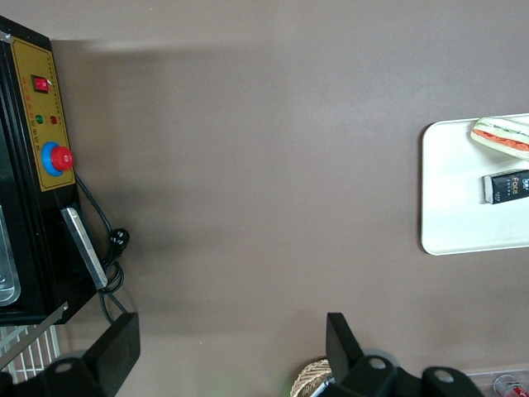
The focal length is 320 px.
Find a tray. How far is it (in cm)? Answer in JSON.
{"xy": [459, 222], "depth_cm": 62.5}
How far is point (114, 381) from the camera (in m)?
0.114
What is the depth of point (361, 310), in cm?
66.4
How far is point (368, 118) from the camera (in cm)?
58.5
